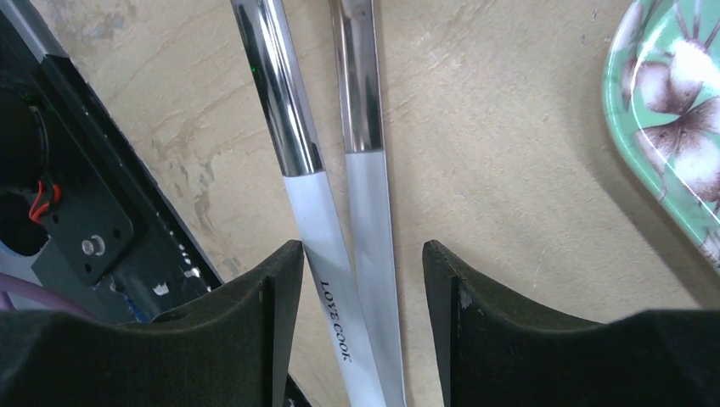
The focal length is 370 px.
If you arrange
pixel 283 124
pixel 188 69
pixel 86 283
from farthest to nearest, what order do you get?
pixel 86 283
pixel 188 69
pixel 283 124

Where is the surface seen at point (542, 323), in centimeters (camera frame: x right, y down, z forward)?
(3.2, 2.1, 6.7)

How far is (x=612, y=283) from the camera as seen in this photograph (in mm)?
143

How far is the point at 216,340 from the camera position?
64 millimetres

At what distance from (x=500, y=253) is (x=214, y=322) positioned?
123 millimetres

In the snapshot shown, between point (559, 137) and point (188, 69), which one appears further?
point (188, 69)

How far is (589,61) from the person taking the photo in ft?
0.437

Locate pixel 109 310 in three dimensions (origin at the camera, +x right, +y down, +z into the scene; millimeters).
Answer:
(-173, 69, 243)

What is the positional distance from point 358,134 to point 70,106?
0.203 metres

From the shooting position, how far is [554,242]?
148 millimetres

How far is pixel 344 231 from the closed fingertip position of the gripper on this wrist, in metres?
0.032

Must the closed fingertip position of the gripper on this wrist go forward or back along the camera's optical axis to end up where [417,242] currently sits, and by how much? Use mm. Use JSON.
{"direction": "forward", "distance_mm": 19}

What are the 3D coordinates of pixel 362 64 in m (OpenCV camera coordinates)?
(-0.002, -0.061, 0.154)

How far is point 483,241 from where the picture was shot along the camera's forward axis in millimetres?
158

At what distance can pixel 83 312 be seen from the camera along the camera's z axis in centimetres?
25.3

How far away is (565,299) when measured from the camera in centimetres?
15.0

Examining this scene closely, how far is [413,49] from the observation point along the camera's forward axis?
15.5cm

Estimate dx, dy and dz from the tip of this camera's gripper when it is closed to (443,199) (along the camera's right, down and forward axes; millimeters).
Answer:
(35, -20, 11)

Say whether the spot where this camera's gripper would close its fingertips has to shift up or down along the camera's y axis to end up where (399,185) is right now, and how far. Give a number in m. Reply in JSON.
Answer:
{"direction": "up", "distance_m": 0.026}

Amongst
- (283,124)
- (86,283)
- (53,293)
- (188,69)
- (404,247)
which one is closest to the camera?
(283,124)

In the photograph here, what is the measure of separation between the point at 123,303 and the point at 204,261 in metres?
0.072

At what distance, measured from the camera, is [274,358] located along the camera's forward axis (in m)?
0.102

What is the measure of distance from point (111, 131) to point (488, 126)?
0.226 meters

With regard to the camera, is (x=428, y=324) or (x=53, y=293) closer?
(x=428, y=324)

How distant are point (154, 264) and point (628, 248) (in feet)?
0.819

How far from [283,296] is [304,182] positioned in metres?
0.038

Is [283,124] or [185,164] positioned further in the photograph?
[185,164]
